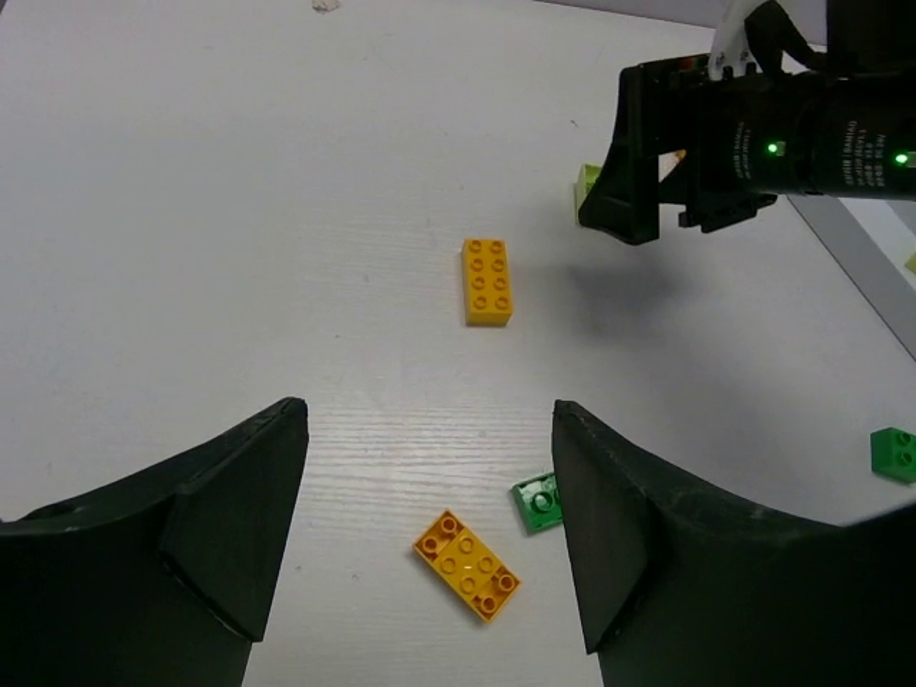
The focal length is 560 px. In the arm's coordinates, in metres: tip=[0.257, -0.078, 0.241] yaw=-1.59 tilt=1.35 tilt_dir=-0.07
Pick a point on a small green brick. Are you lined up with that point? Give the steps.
Small green brick: at (536, 494)
Going straight down, the gripper lands at: (371, 536)
Gap right in the picture ≈ 0.105 m
Gap up in the picture ≈ 0.027 m
Picture right, in the arm's axes = (cos(yaw), sin(yaw)) = (cos(-1.59), sin(-1.59)) = (-0.019, -1.000)
Picture up, in the arm's axes = (-sin(yaw), cos(yaw)) = (1.000, -0.019)
Move = gap right × picture right + gap up × picture up = 0.105 × (-0.019, -1.000) + 0.027 × (1.000, -0.019) = (0.025, -0.106) m
New position = tip + move = (0.257, -0.078) + (0.025, -0.106) = (0.282, -0.184) m
Distance to move = √(0.025² + (-0.106)²) = 0.109 m
Lined up (within 0.02 m)? 0.109 ≥ 0.02, so no
